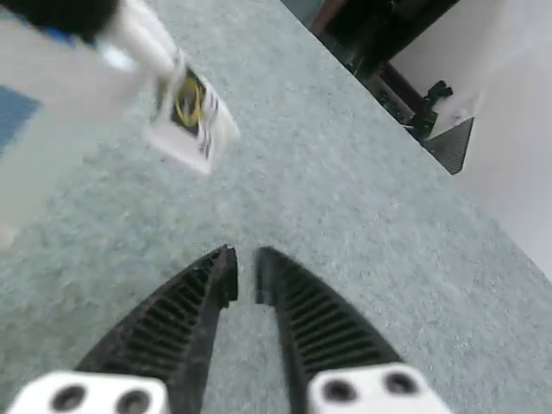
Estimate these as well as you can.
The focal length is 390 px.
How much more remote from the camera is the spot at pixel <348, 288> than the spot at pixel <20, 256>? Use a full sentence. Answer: In this image, the spot at pixel <348, 288> is behind the spot at pixel <20, 256> by roughly 11.3 cm.
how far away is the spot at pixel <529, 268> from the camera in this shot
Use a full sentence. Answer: From where the picture was taken, the spot at pixel <529, 268> is about 51.8 cm away.
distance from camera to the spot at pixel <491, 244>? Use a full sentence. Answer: The spot at pixel <491, 244> lies at roughly 49.5 cm from the camera.
